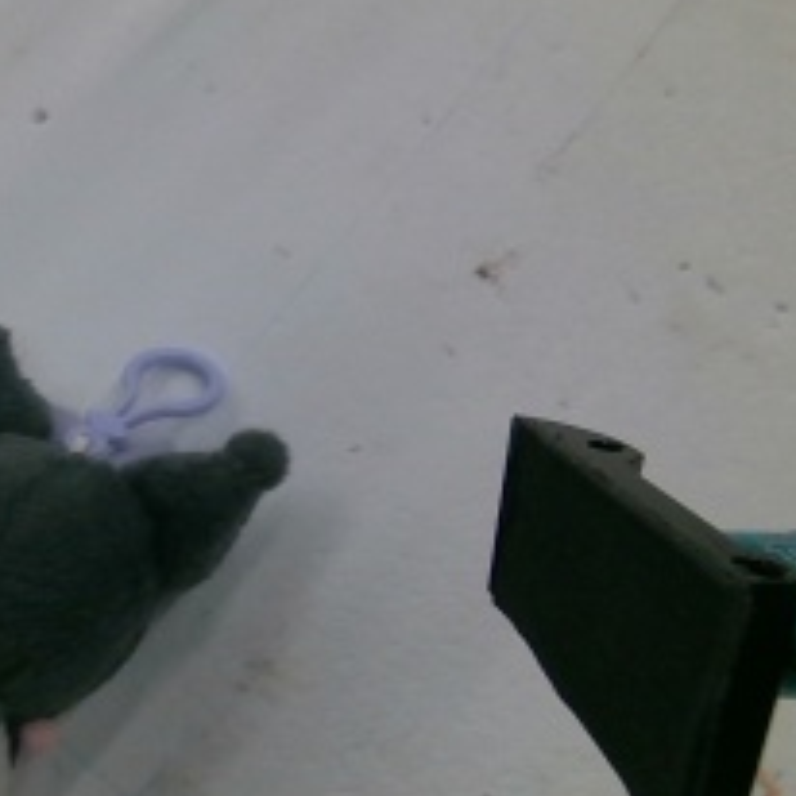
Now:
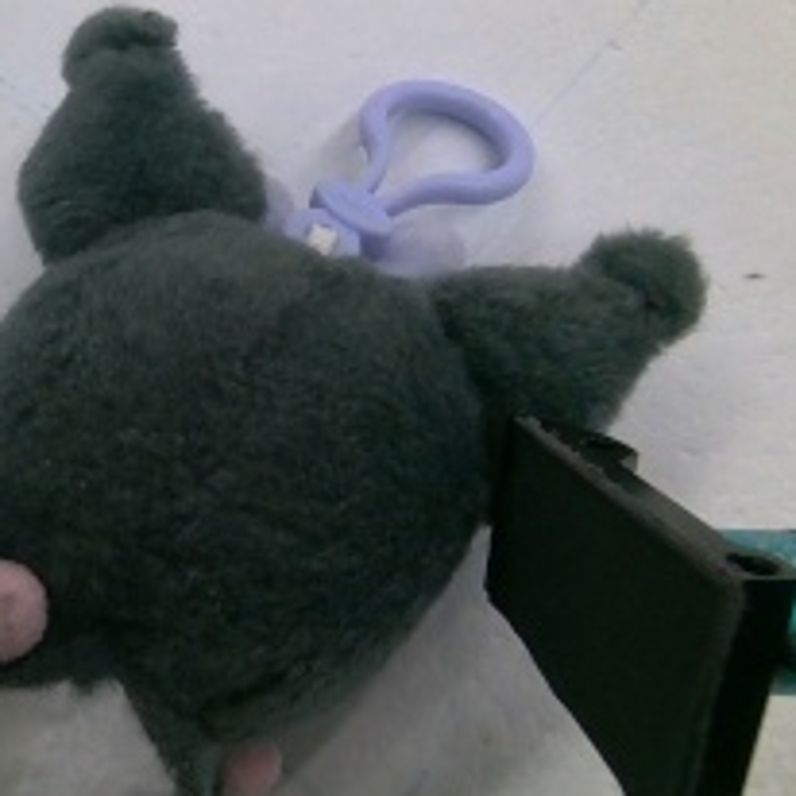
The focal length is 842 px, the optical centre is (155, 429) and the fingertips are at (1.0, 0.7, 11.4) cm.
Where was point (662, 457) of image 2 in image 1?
[302, 555]
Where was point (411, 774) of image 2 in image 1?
[160, 760]
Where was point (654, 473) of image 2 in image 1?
[296, 564]
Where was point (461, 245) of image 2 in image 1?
[171, 440]
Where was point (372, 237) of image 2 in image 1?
[116, 439]
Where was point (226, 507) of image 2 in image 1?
out of view
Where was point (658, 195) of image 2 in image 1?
[301, 406]
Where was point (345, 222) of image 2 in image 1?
[100, 431]
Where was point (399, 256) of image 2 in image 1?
[130, 449]
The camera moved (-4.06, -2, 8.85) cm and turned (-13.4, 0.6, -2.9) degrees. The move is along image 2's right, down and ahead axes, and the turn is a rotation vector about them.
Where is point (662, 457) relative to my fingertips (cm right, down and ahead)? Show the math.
Same point in image 1: (302, 555)
Lens distortion: small
Corrected for the turn = (302, 555) rotated by (13.4, -0.6, 2.9) degrees = (290, 364)
Disparity in x = 290 - 662 = -372 px
Pixels from centre = 290 - 155 = 135 px
Depth = (focal length * move right - pixels from centre * move ahead) / disparity = (842 * (-4.06) - 135 * 8.85) / (-372) = (-3418.52 - 1194.75) / (-372) = -4613.27 / (-372) = 12.4 cm
Right of the camera = (x - centre x) * depth / focal length = (662 - 155) * 12.4 / 842 = 7.5 cm
Down from the camera = (y - centre y) * depth / focal length = (457 - 429) * 12.4 / 842 = 0.4 cm
Offset = (right, down, depth) - fingertips = (7.5, 0.4, 12.4) - (1.0, 0.7, 11.4) = (6.5, -0.3, 1.0) cm
Between the fingers? no
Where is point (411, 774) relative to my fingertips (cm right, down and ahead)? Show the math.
Same point in image 1: (160, 760)
Lens distortion: small
Corrected for the turn = (160, 760) rotated by (13.4, -0.6, 2.9) degrees = (140, 548)
Disparity in x = 140 - 411 = -271 px
Pixels from centre = 140 - 155 = -15 px
Depth = (focal length * move right - pixels from centre * move ahead) / disparity = (842 * (-4.06) - (-15) * 8.85) / (-271) = (-3418.52 - (-132.75)) / (-271) = -3285.77 / (-271) = 12.1 cm
Right of the camera = (x - centre x) * depth / focal length = (411 - 155) * 12.1 / 842 = 3.7 cm
Down from the camera = (y - centre y) * depth / focal length = (774 - 429) * 12.1 / 842 = 5.0 cm
Offset = (right, down, depth) - fingertips = (3.7, 5.0, 12.1) - (1.0, 0.7, 11.4) = (2.7, 4.3, 0.7) cm
Between the fingers? no
